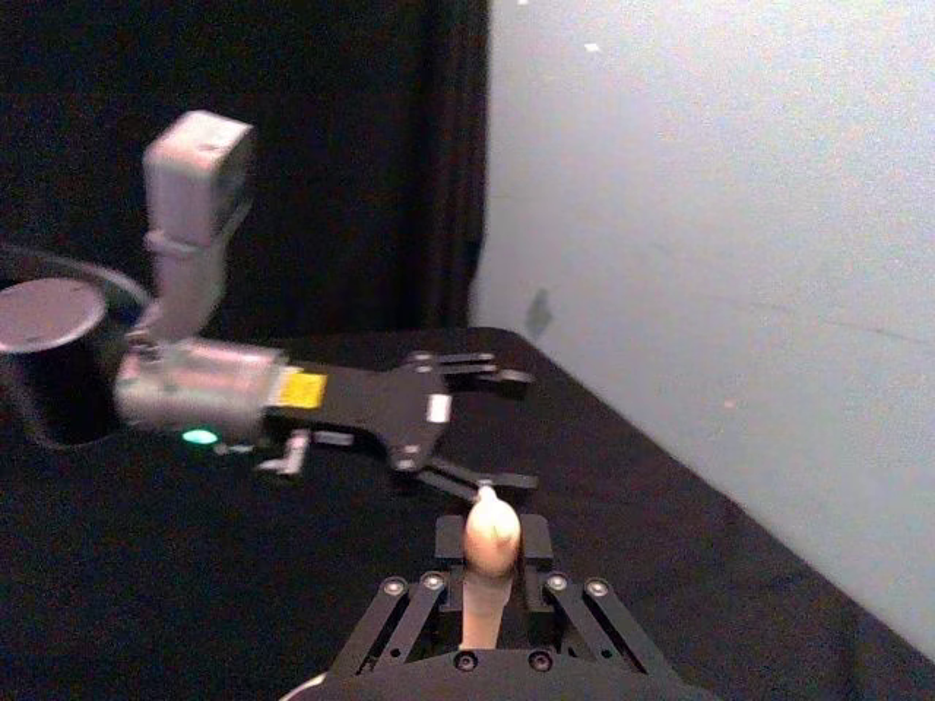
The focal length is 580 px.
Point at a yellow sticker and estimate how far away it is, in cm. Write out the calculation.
Location: (303, 387)
Edges: (281, 387), (323, 393)
Apparent span = sqrt((323 - 281)^2 + (393 - 387)^2) = 42 px
Actual span: about 2.3 cm
Distance from the camera = focal length * actual span / apparent span = 580 * 2.3 / 42 = 31.8 cm
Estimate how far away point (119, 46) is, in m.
0.708
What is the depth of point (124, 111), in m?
0.733
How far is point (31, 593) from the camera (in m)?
0.341
